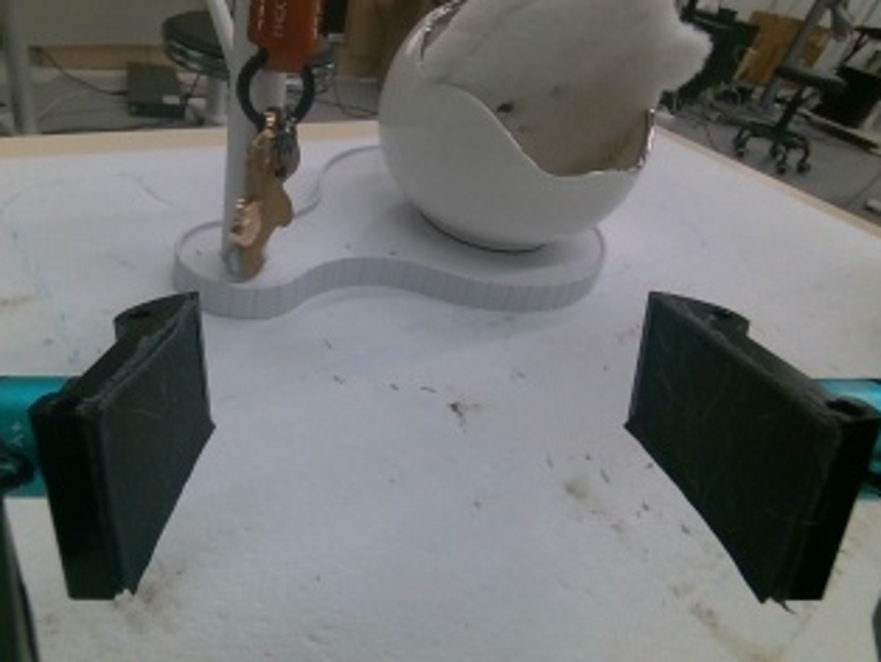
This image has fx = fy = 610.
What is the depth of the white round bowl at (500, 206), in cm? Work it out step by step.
Physical span ≈ 12.3 cm
Edges: (389, 78), (611, 210)
Span in pixels = √((611 − 389)² + (210 − 78)²) = 258 px
Distance from the camera = focal length × physical span ÷ span in pixels = 610 × 12.3 ÷ 258 = 29.1 cm
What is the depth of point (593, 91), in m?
0.277
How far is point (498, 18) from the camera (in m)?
0.249
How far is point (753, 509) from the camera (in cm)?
7.7
